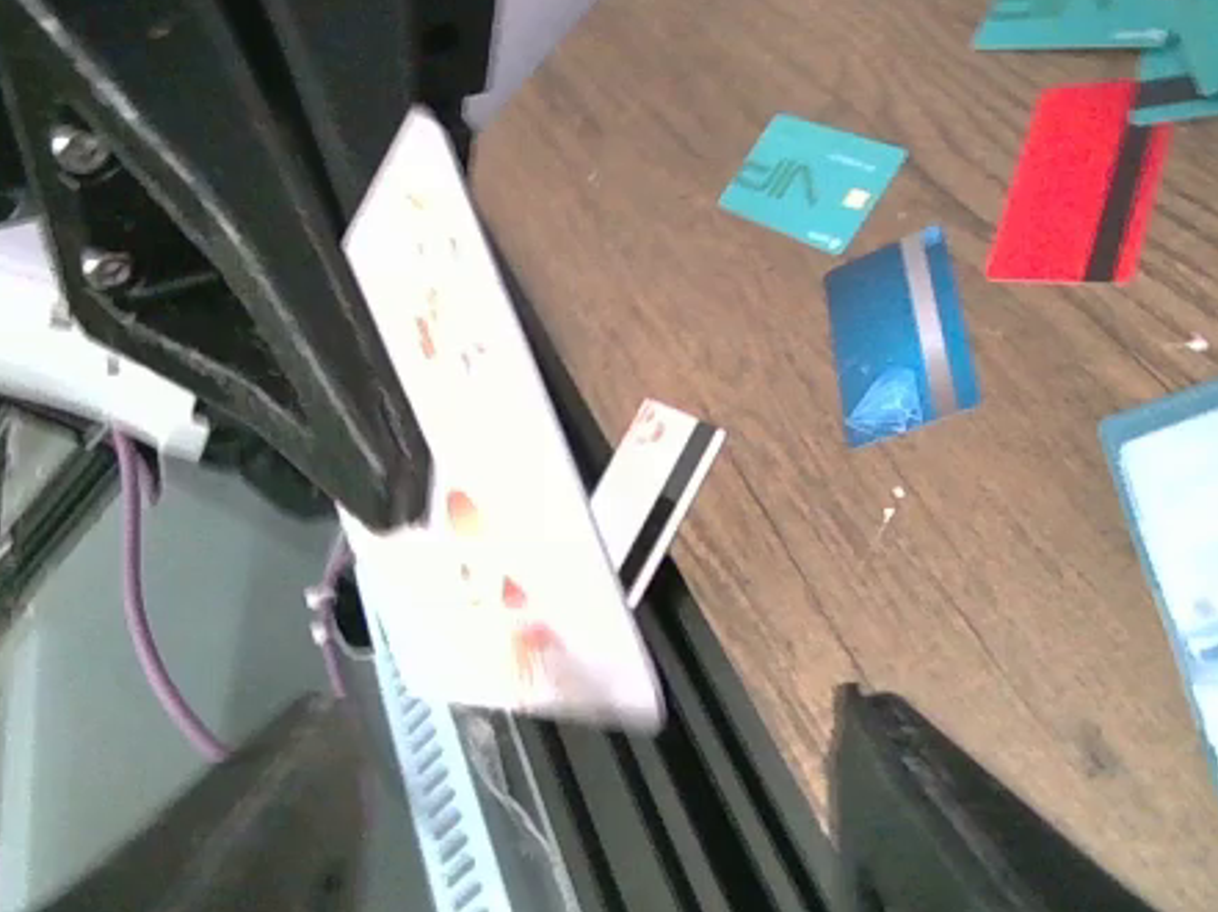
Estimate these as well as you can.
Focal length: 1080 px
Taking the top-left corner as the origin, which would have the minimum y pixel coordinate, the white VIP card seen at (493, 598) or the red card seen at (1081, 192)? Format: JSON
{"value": "the red card"}
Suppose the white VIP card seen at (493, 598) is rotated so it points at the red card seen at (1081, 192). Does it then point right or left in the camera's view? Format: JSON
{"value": "right"}
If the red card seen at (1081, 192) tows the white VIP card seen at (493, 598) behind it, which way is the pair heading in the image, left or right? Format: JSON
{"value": "right"}
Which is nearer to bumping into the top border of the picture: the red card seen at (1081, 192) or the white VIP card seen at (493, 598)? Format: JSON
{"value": "the red card"}
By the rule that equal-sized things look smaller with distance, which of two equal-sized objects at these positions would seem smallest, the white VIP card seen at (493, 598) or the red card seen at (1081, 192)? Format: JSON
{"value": "the red card"}
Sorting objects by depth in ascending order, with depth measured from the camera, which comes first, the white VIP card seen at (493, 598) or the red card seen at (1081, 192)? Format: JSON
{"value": "the white VIP card"}
